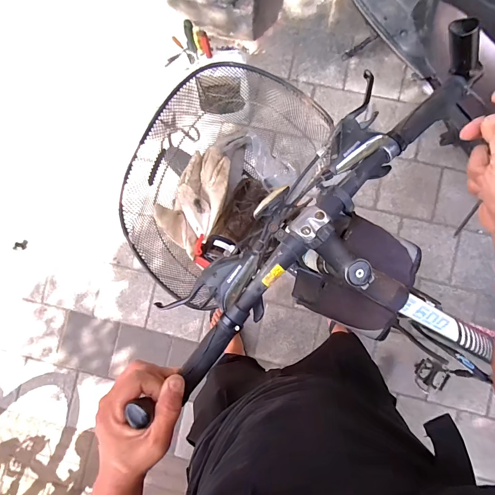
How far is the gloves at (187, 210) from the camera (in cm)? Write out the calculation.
Opposite edges: (230, 160), (169, 238)
Real size ≈ 18.6 cm
Size in pixels = √((230 - 169)² + (238 - 160)²) = 99 px
Focal length ≈ 310 px
Distance = focal length · real size / size in pixels = 310 · 18.6 / 99 = 58.2 cm
